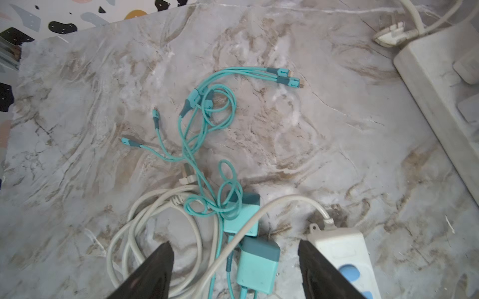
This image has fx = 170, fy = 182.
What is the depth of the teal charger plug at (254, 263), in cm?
17.9
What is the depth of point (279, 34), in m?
0.268
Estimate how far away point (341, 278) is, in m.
0.065
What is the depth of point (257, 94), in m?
0.251
